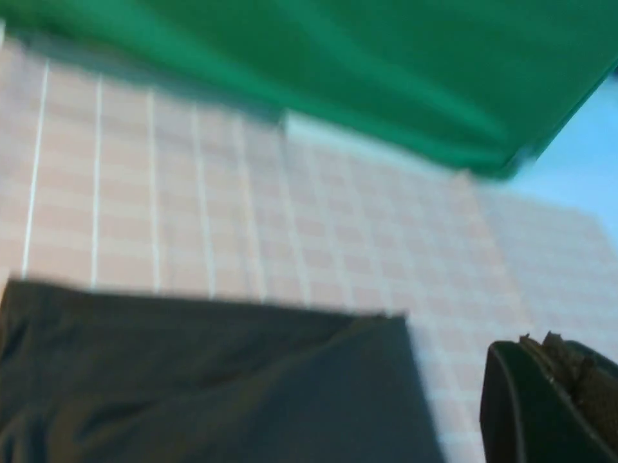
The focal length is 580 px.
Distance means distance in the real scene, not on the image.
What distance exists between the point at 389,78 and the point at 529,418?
66.0 cm

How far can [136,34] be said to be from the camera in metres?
0.571

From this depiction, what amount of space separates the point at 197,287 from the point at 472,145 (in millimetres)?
507

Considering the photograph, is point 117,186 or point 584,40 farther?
point 584,40

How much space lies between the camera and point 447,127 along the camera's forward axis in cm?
78.5

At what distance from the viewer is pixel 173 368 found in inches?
16.03

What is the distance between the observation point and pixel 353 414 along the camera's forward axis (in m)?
0.456

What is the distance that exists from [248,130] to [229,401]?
29.5cm

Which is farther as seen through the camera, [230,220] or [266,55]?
[266,55]

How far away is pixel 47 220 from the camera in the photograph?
428mm

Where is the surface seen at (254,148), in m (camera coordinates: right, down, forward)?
(-0.055, -0.084, 0.588)

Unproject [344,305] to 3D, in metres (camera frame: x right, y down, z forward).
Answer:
(0.032, 0.067, 0.522)

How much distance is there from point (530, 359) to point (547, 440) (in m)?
0.023

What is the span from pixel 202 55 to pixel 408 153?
27.9 cm

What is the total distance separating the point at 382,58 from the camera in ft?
2.254

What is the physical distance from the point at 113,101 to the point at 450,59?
402 millimetres

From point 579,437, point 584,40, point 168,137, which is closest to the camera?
point 579,437

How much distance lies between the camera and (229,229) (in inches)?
20.05

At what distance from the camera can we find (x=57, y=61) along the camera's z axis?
0.523m

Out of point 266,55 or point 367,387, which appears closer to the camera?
point 367,387

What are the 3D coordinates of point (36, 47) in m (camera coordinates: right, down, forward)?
(-0.240, -0.162, 0.518)

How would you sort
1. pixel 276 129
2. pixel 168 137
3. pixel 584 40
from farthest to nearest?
pixel 584 40, pixel 276 129, pixel 168 137

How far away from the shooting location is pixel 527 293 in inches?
26.57
